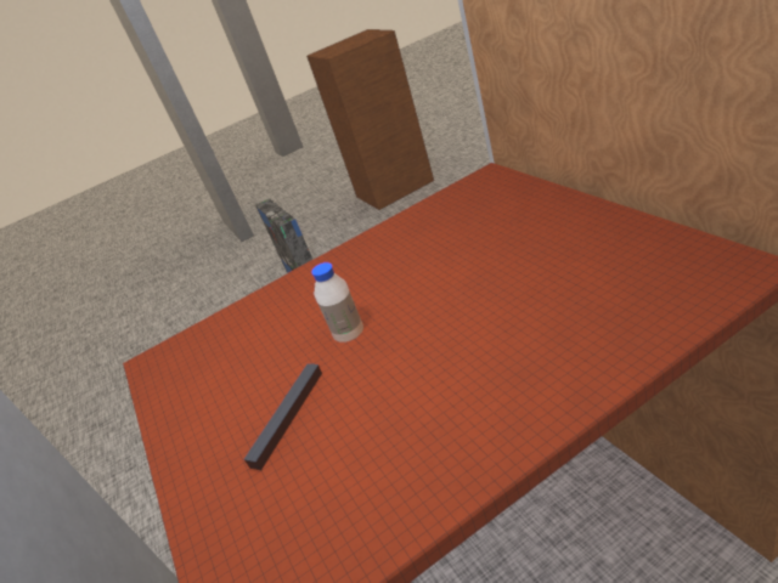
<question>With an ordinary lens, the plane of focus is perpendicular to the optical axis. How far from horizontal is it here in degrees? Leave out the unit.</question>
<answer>57</answer>
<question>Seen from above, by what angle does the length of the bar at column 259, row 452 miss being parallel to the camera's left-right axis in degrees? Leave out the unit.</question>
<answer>67</answer>
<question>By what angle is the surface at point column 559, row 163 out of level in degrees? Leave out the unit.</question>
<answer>90</answer>
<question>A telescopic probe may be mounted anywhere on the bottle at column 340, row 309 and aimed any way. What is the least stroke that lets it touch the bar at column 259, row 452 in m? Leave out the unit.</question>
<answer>0.07</answer>
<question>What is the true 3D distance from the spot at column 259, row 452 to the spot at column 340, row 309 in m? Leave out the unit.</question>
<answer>0.24</answer>
